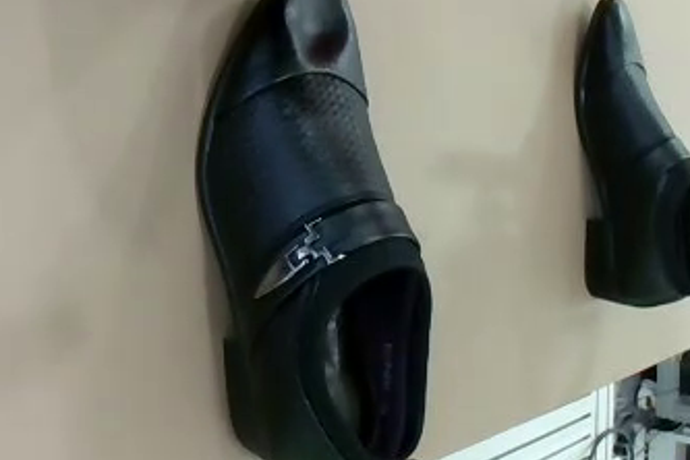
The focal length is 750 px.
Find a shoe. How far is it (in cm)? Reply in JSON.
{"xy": [315, 245], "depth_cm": 34.5}
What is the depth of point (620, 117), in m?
0.600
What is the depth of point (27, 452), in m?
0.324
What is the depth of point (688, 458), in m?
2.784
